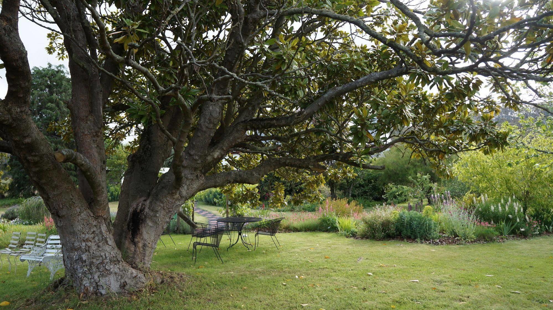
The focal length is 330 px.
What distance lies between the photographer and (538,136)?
1084 cm

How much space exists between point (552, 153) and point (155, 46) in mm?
7701

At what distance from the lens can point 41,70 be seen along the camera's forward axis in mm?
26672

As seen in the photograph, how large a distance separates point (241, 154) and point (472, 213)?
24.5 feet

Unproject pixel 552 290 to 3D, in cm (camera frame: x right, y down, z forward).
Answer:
(420, 206, 507)

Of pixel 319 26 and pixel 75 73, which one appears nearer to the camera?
pixel 75 73

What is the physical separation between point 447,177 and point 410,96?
196 cm

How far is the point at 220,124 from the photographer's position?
215 inches

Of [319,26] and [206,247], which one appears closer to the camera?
[319,26]

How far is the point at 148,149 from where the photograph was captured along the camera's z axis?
16.9ft

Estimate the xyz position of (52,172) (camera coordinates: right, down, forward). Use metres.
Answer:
(-2.53, 0.20, 3.77)

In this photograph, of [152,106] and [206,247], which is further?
[206,247]

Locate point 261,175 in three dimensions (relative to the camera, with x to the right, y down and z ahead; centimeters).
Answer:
(-24, 33, 535)

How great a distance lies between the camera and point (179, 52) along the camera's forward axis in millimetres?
4258

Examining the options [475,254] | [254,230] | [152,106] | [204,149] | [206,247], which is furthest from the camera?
[254,230]

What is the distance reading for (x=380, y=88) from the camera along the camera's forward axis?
517cm

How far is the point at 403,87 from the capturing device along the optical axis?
13.8 ft

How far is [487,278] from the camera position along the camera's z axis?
5730mm

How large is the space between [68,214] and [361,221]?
9.73m

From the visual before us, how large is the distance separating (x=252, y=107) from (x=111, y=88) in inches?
85.0

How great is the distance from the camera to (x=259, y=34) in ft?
17.1

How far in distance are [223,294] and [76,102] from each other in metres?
3.41

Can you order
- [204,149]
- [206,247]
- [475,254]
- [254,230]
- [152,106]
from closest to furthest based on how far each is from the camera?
[152,106]
[204,149]
[475,254]
[206,247]
[254,230]
